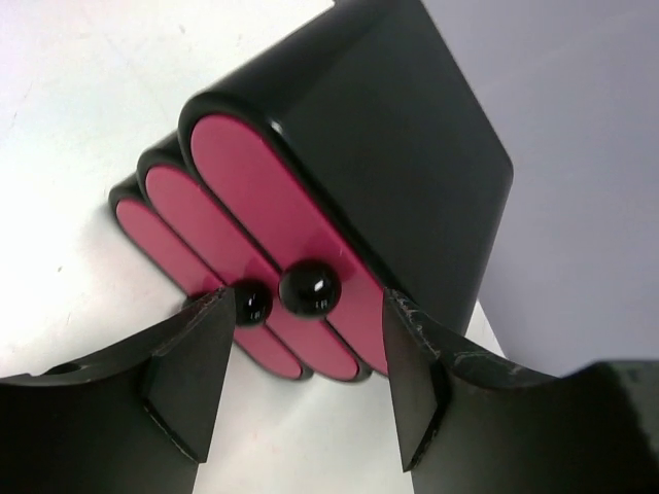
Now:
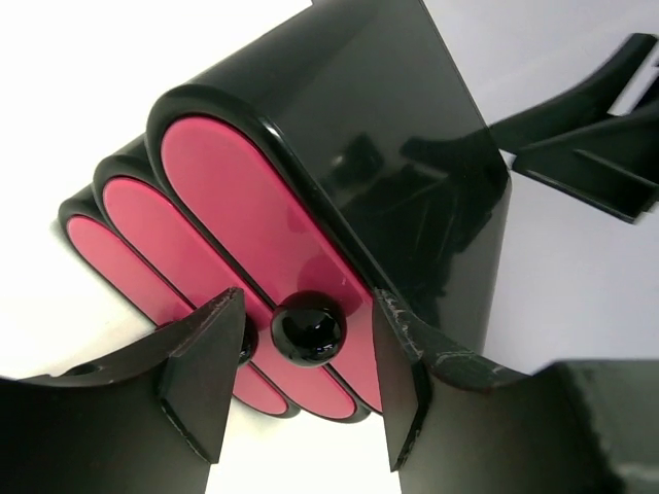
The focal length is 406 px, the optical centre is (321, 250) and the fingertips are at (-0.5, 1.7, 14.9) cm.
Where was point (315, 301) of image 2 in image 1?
[315, 267]
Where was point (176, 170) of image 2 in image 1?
[202, 160]
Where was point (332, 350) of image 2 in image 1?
[328, 306]
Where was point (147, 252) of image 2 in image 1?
[182, 231]
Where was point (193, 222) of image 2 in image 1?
[216, 203]
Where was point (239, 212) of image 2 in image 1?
[253, 194]
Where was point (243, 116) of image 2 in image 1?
[253, 116]
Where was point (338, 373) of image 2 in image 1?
[339, 333]
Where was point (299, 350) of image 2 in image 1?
[301, 306]
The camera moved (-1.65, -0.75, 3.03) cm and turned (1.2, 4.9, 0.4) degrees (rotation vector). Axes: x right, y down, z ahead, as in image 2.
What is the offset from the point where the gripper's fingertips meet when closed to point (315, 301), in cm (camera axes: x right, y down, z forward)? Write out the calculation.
Same point in image 1: (315, 267)
Lens distortion: small
Corrected for the turn = (315, 267) rotated by (-1.2, -4.9, -0.4) degrees = (280, 276)
Parallax in x = 280 - 315 = -35 px
Pixels from centre = 280 - 321 = -41 px
Depth = (focal length * move right - pixels from centre * move ahead) / parallax = (406 * (-1.65) - (-41) * 3.03) / (-35) = (-669.9 - (-124.23)) / (-35) = -545.67 / (-35) = 15.6 cm
Right of the camera = (x - centre x) * depth / focal length = (315 - 321) * 15.6 / 406 = -0.2 cm
Down from the camera = (y - centre y) * depth / focal length = (301 - 250) * 15.6 / 406 = 2.0 cm
From the fingertips = (right, down, depth) - fingertips = (-0.2, 2.0, 15.6) - (-0.5, 1.7, 14.9) = (0.3, 0.3, 0.7) cm
Would the fingertips close on that exact spot? yes
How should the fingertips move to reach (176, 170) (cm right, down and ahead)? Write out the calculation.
Same point in image 1: (202, 160)
Lens distortion: small
Corrected for the turn = (202, 160) rotated by (-1.2, -4.9, -0.4) degrees = (163, 167)
Parallax in x = 163 - 176 = -13 px
Pixels from centre = 163 - 321 = -158 px
Depth = (focal length * move right - pixels from centre * move ahead) / parallax = (406 * (-1.65) - (-158) * 3.03) / (-13) = (-669.9 - (-478.74)) / (-13) = -191.16 / (-13) = 14.7 cm
Right of the camera = (x - centre x) * depth / focal length = (176 - 321) * 14.7 / 406 = -5.2 cm
Down from the camera = (y - centre y) * depth / focal length = (170 - 250) * 14.7 / 406 = -2.9 cm
From the fingertips = (right, down, depth) - fingertips = (-5.2, -2.9, 14.7) - (-0.5, 1.7, 14.9) = (-4.7, -4.6, -0.2) cm
Would the fingertips close on that exact spot? no
